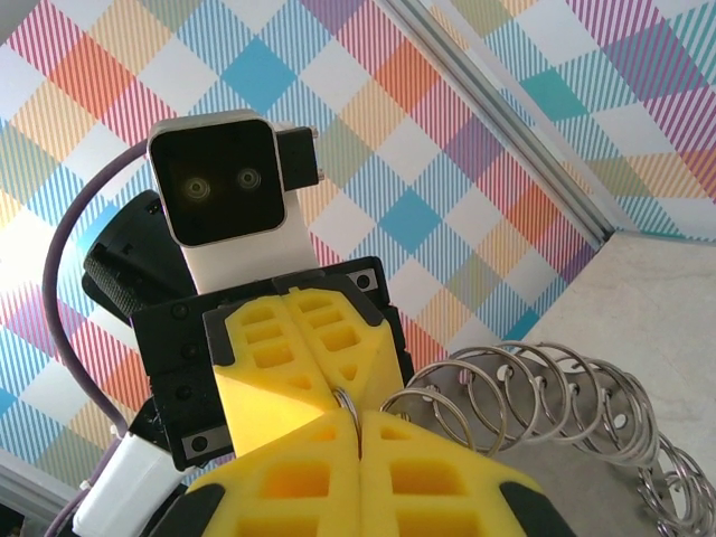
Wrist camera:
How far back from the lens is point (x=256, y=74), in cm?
69.9 cm.
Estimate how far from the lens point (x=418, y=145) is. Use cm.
77.1 cm.
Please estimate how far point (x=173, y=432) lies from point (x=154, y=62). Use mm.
672 mm.
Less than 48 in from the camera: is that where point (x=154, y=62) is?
Yes.
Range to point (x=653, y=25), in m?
0.450 m.
